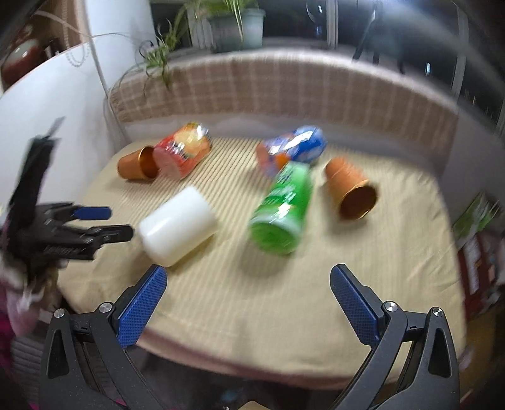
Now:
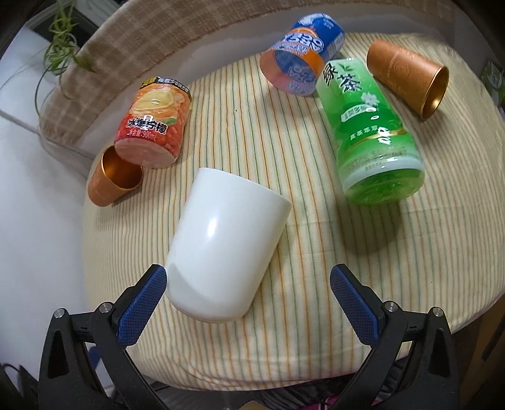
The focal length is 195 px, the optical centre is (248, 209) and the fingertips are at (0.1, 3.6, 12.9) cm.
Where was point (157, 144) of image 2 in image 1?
[176, 164]
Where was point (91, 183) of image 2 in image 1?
[123, 158]
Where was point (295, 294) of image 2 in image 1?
[200, 276]
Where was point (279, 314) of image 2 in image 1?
[186, 283]
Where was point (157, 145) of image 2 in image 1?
[175, 164]
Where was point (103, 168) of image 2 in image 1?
[139, 156]
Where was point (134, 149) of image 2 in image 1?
[162, 158]
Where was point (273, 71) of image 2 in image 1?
[264, 157]
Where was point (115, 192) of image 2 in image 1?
[135, 174]
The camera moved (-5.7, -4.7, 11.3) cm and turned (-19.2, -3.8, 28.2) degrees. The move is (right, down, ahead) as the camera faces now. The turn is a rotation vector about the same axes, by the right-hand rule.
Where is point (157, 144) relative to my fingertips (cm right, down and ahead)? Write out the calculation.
In image 1: (176, 164)
Lens distortion: too large to triangulate
Depth ≈ 17.7 cm
Right of the camera ≈ -9.4 cm
Down from the camera ≈ -6.6 cm
From the fingertips = (right, down, depth) - fingertips = (-9.4, -6.6, 17.7) - (0.1, 3.6, 12.9) = (-9.5, -10.2, 4.8) cm
If I closed now, would that point be between the fingertips? no
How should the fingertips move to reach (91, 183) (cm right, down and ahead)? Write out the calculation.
In image 1: (123, 158)
Lens distortion: too large to triangulate
Depth ≈ 21.6 cm
Right of the camera ≈ -23.2 cm
Down from the camera ≈ -3.8 cm
From the fingertips = (right, down, depth) - fingertips = (-23.2, -3.8, 21.6) - (0.1, 3.6, 12.9) = (-23.3, -7.4, 8.7) cm
If I closed now, would that point be between the fingertips? no
